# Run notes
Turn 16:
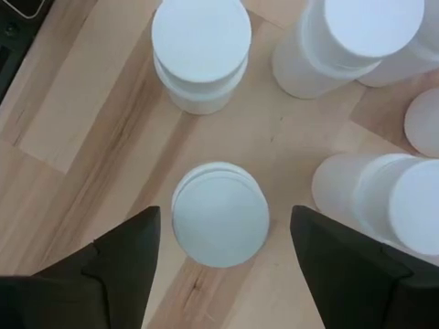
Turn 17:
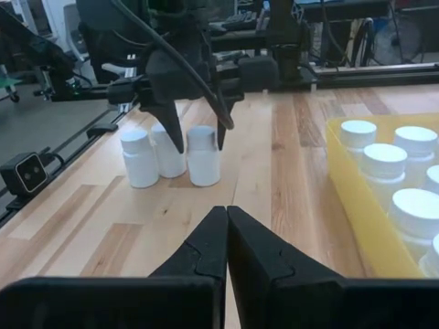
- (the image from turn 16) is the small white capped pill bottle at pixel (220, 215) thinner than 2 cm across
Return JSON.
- {"answer": false}
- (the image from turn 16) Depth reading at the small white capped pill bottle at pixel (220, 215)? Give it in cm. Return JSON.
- {"answer_cm": 10.7}
